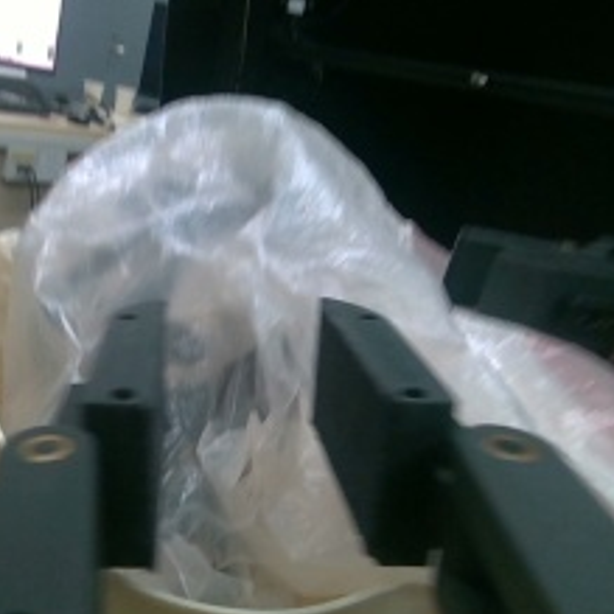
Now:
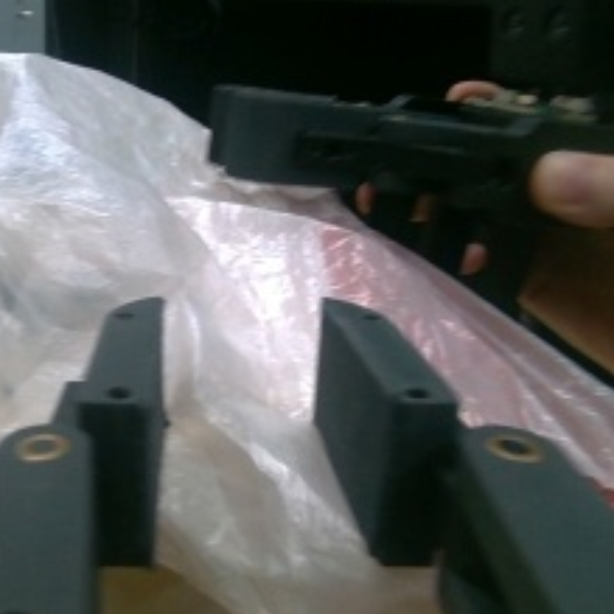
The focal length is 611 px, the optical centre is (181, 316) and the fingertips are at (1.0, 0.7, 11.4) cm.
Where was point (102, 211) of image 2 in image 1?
[385, 274]
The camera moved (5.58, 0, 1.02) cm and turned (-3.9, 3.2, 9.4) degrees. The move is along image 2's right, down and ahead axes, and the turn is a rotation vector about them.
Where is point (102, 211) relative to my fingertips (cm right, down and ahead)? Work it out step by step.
Match in image 1: (385, 274)
Lens distortion: small
Corrected for the turn = (385, 274) rotated by (3.9, -3.2, -9.4) degrees = (337, 203)
Shift in x = 337 - 102 = 235 px
Pixels from centre = 337 - 181 = 156 px
Depth = (focal length * move right - pixels from centre * move ahead) / shift = (611 * 5.58 - 156 * 1.02) / 235 = (3409.38 - 159.12) / 235 = 3250.26 / 235 = 13.8 cm
Right of the camera = (x - centre x) * depth / focal length = (102 - 181) * 13.8 / 611 = -1.8 cm
Down from the camera = (y - centre y) * depth / focal length = (211 - 316) * 13.8 / 611 = -2.4 cm
From the fingertips = (right, down, depth) - fingertips = (-1.8, -2.4, 13.8) - (1.0, 0.7, 11.4) = (-2.8, -3.1, 2.4) cm
Between the fingers? no
